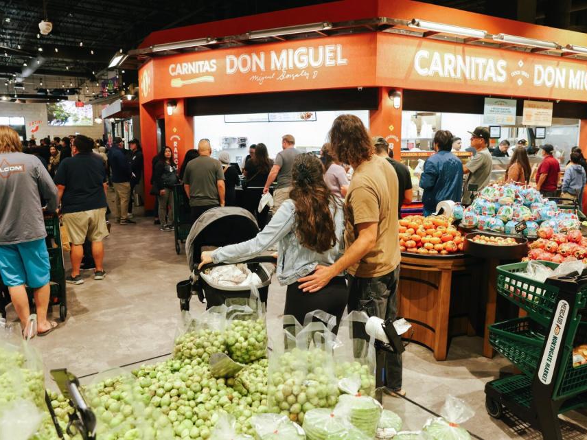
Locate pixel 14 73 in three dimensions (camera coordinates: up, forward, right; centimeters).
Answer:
(697, 2293, -1327)

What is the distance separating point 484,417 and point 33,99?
23.6 metres

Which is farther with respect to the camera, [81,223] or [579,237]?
[81,223]

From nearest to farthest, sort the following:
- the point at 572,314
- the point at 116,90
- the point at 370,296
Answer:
the point at 572,314 → the point at 370,296 → the point at 116,90

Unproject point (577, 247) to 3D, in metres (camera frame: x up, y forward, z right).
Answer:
(-0.21, 3.60, 2.20)

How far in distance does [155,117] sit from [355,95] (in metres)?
5.63

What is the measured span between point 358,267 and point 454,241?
4.87 ft

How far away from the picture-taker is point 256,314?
2.24 metres

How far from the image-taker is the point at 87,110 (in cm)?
3032

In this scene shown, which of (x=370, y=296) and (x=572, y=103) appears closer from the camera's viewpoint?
(x=370, y=296)

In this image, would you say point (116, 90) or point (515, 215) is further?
point (116, 90)

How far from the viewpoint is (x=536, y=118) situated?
968cm

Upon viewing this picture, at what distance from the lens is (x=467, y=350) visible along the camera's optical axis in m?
4.07

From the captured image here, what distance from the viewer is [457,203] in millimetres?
4754

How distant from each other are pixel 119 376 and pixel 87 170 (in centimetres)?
439

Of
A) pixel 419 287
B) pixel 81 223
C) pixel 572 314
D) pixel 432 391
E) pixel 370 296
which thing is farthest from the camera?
pixel 81 223

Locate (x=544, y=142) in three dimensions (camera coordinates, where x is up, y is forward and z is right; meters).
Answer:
(2.10, 12.61, 6.77)

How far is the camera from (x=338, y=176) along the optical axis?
6065 millimetres

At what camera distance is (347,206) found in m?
2.66

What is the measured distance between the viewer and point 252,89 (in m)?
8.75

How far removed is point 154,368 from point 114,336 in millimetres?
2647

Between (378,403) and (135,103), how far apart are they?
16.0m

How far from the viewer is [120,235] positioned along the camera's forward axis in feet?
30.0
